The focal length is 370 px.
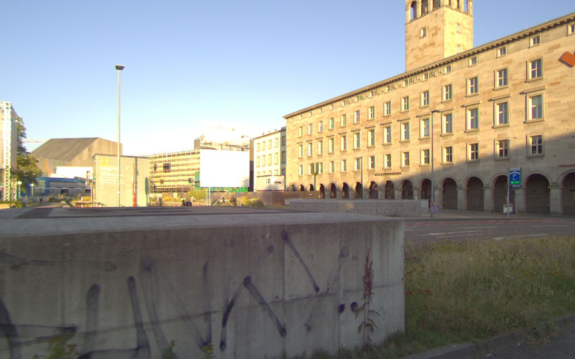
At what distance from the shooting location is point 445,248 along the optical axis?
8.41 meters

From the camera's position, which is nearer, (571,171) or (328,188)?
(571,171)

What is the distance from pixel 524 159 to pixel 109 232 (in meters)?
50.8

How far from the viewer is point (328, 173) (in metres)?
74.1

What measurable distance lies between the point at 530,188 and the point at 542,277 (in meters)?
49.1

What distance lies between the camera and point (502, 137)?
46.8m

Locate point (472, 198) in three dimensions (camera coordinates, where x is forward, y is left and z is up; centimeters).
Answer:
(5320, -2547, -254)

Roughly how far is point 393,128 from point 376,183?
908cm

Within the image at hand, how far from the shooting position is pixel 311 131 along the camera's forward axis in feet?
259

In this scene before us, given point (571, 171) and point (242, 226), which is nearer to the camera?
point (242, 226)

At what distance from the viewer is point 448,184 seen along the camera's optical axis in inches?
2212

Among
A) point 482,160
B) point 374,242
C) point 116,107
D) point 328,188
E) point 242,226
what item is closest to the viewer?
point 242,226

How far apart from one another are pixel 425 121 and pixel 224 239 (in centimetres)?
5828

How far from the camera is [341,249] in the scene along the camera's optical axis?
124 inches

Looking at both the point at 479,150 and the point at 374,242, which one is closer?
the point at 374,242

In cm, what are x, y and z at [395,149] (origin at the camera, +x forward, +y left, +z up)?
(6016, -1703, 444)

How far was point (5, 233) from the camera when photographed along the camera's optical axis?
200 cm

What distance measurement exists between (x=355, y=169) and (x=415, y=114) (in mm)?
14729

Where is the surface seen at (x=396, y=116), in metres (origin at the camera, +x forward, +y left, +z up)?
(59.75, -17.05, 9.48)

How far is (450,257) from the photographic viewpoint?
7.06 m

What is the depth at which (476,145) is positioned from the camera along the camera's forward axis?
1934 inches

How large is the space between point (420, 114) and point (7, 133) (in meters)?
50.7

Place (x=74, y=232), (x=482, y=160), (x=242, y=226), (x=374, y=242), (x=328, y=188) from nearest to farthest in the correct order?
1. (x=74, y=232)
2. (x=242, y=226)
3. (x=374, y=242)
4. (x=482, y=160)
5. (x=328, y=188)
